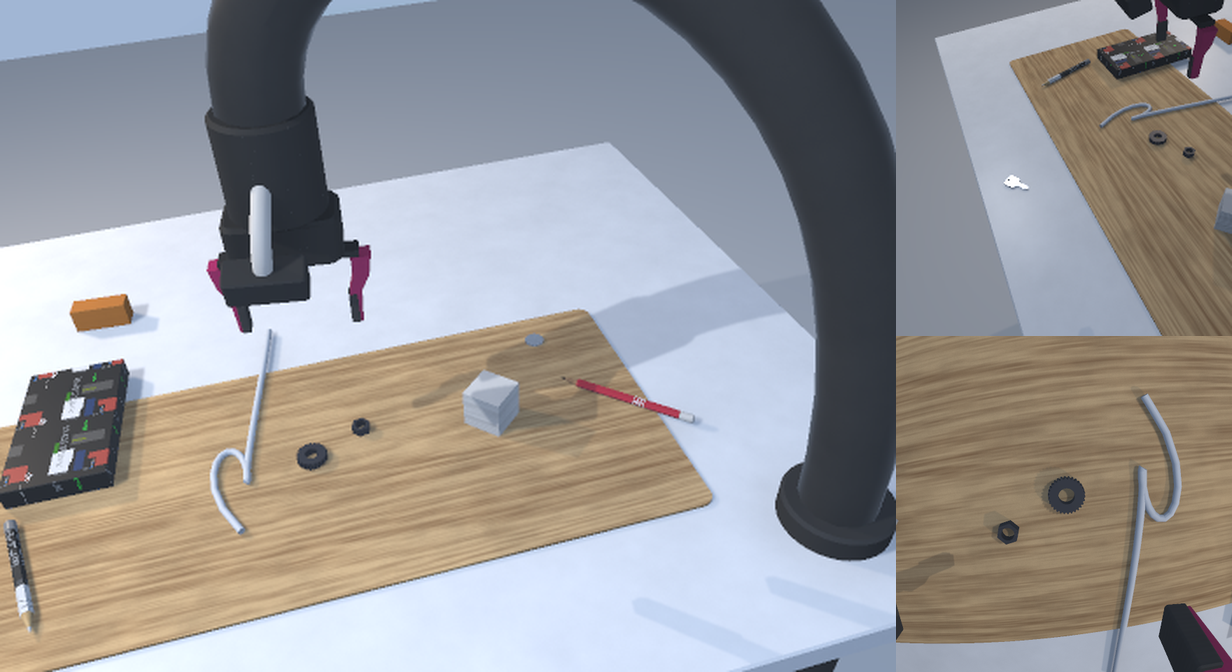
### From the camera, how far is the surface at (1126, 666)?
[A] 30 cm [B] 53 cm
[A] 30 cm

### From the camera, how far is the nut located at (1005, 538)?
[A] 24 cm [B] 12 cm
[A] 24 cm

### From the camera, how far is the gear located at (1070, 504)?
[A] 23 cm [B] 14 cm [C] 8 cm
[A] 23 cm

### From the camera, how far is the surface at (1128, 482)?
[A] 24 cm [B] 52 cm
[A] 24 cm

